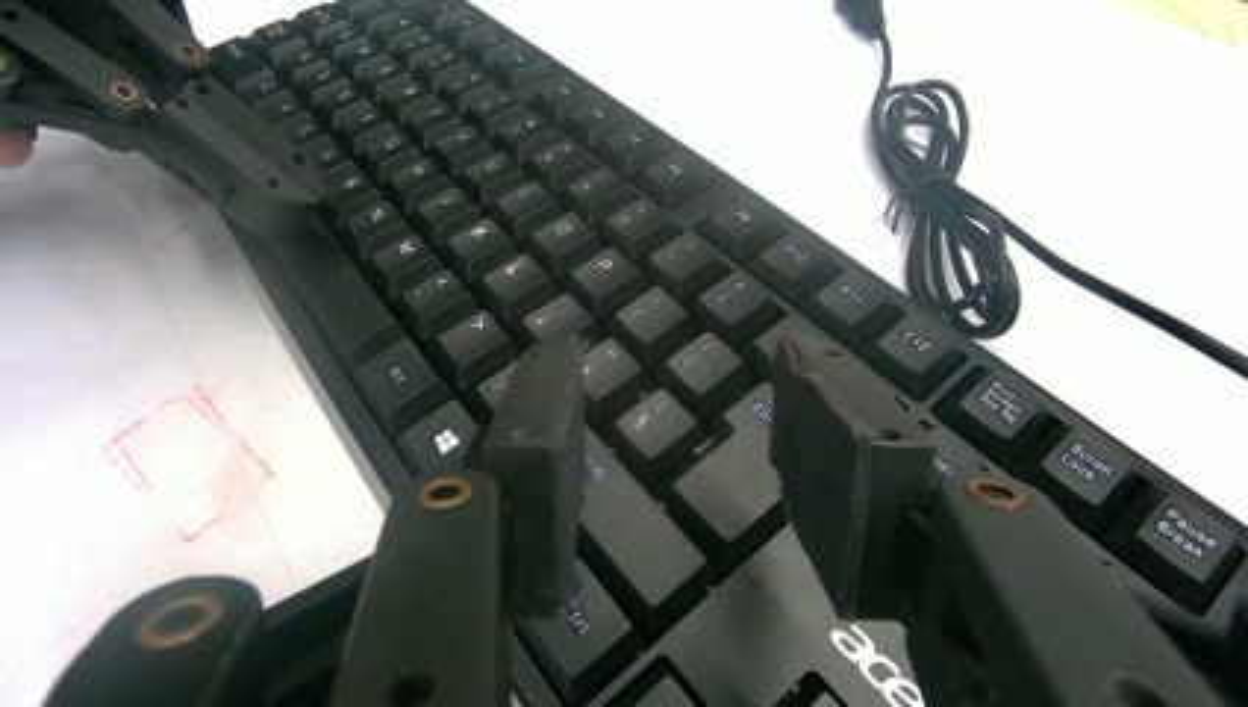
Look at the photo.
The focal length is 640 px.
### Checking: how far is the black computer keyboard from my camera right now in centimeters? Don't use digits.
Nineteen centimetres

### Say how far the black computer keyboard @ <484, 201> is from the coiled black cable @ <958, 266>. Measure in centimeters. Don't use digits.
Fourteen centimetres

